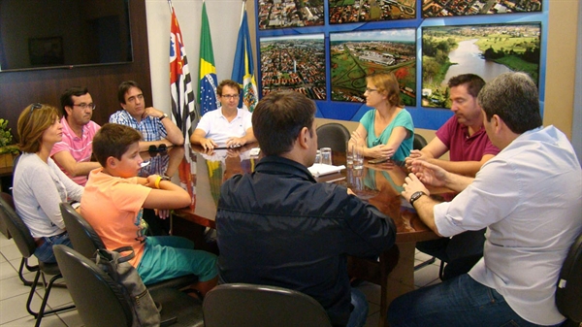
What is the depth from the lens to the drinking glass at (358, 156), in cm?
287.1
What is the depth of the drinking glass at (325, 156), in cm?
303.1
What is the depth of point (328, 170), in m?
2.83
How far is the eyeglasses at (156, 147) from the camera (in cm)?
399.6
